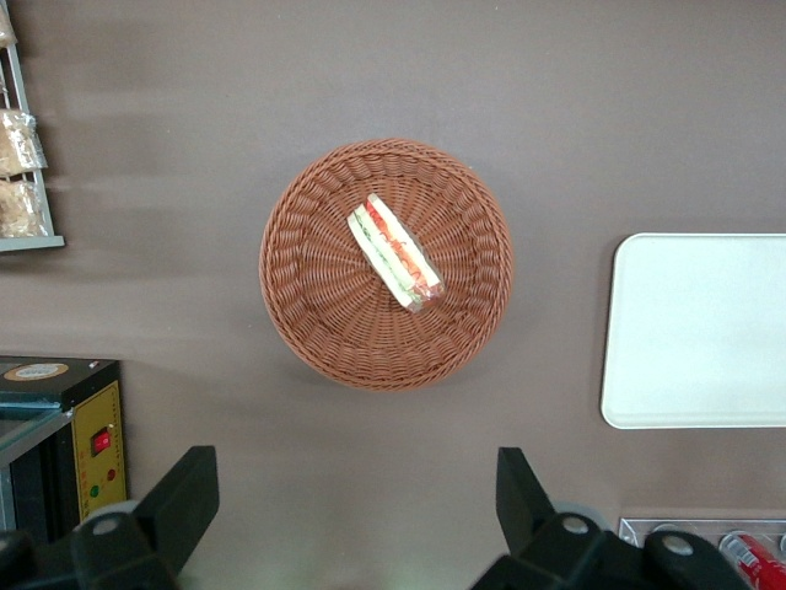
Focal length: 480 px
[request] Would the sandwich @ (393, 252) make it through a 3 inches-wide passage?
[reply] yes
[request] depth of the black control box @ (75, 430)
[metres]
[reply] approximately 0.527 metres
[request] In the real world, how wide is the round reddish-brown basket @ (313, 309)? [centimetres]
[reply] approximately 29.1 centimetres
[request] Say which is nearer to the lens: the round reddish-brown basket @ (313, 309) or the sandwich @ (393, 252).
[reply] the sandwich
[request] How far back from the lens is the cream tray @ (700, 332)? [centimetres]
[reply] approximately 63.2 centimetres
